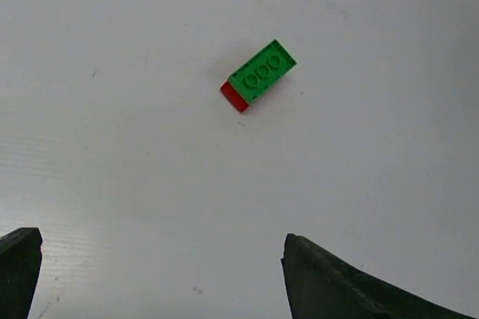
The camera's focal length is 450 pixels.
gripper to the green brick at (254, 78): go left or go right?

Right

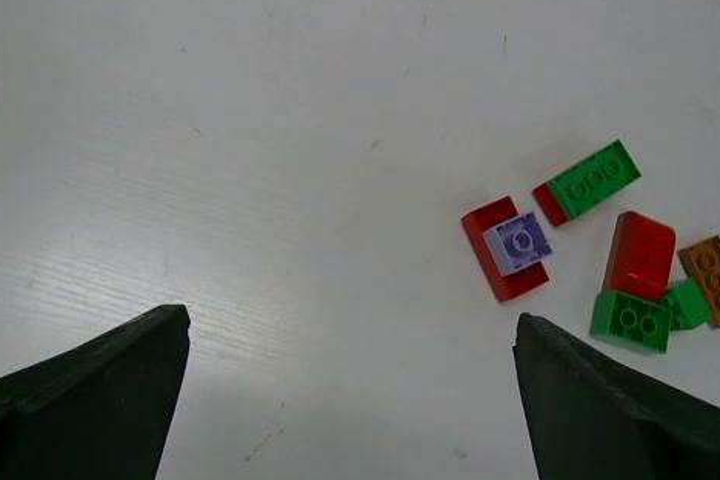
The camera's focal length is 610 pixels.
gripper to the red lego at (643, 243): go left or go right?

Right

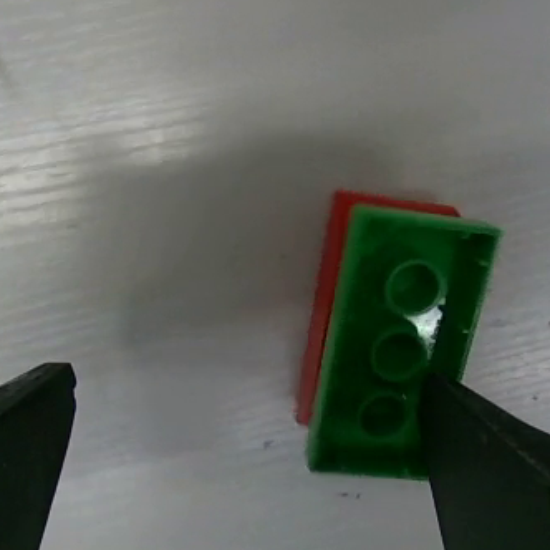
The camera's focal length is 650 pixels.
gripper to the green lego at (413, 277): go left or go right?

Right

